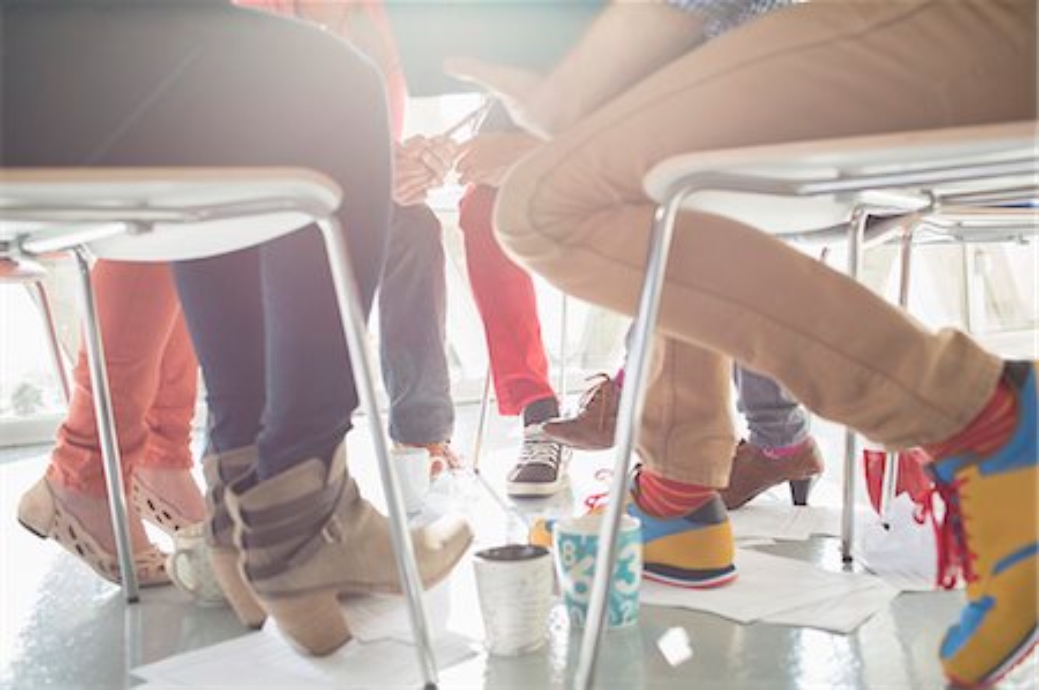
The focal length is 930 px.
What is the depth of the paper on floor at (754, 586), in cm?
110.2
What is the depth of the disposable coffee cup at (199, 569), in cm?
115.1
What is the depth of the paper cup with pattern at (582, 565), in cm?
100.8
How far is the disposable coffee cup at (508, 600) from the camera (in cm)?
94.7
